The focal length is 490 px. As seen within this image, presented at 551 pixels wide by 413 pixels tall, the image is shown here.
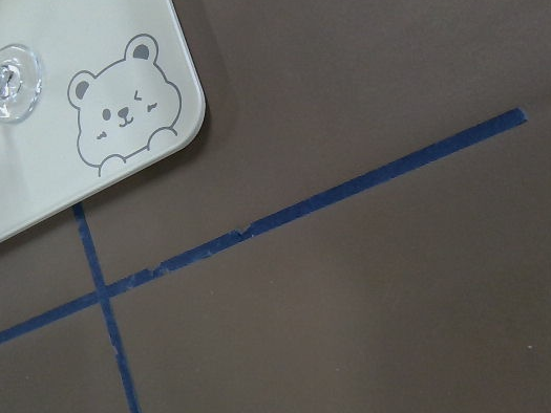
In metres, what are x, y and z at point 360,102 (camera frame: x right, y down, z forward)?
(0.055, -0.068, 0.314)

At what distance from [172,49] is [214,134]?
76mm

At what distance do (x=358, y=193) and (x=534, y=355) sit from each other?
13.8cm

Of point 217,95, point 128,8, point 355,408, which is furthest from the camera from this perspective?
point 128,8

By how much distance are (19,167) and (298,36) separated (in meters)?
0.267

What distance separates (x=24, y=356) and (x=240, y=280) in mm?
214

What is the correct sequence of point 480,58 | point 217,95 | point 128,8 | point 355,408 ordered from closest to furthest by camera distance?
1. point 480,58
2. point 355,408
3. point 217,95
4. point 128,8

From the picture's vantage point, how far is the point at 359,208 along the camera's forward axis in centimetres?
31.2

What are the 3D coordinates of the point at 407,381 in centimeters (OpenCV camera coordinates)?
(8.1, 10.7, 29.7)

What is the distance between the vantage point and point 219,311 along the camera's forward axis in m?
0.347

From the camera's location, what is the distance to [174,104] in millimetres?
365

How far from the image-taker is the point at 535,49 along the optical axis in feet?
0.907

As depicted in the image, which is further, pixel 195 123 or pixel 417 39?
pixel 195 123

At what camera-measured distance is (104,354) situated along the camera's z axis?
0.383 meters

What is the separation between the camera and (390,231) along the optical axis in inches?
11.96

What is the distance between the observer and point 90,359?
0.388m

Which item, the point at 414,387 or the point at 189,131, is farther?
the point at 189,131

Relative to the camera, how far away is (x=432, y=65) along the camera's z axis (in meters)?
0.298

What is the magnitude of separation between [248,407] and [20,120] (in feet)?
1.007

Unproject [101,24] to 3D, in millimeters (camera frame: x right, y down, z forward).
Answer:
(-141, -148, 396)

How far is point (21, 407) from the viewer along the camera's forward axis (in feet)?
1.357

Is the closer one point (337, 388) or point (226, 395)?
point (337, 388)

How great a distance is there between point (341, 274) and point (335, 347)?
0.048 metres
